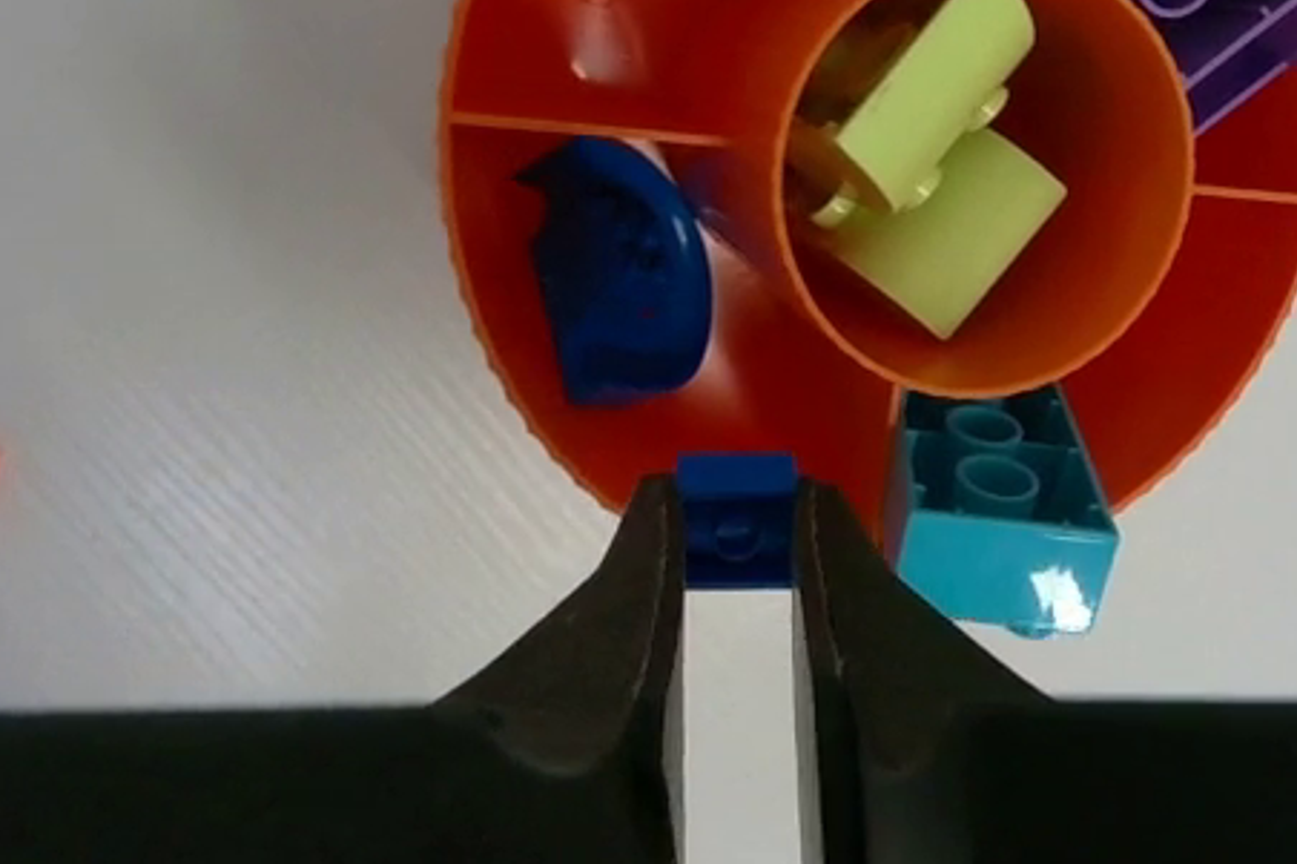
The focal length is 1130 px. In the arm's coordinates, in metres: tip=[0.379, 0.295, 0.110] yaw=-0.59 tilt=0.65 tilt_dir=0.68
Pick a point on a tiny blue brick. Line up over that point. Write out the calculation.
Tiny blue brick: at (736, 492)
Spot straight below the gripper: (745, 496)
Gap right in the image ≈ -0.003 m
Gap up in the image ≈ 0.004 m
Image right, in the arm's axes = (cos(yaw), sin(yaw)) = (cos(-0.59), sin(-0.59)) = (0.831, -0.556)
Image up, in the arm's axes = (-sin(yaw), cos(yaw)) = (0.556, 0.831)
Move = gap right × image right + gap up × image up = -0.003 × (0.831, -0.556) + 0.004 × (0.556, 0.831) = (0.000, 0.005) m
New position = tip + move = (0.379, 0.295) + (0.000, 0.005) = (0.379, 0.300) m
Distance to move = √(0.000² + 0.005²) = 0.005 m
Lined up before moving (within 0.02 m)? 0.005 < 0.02, so yes
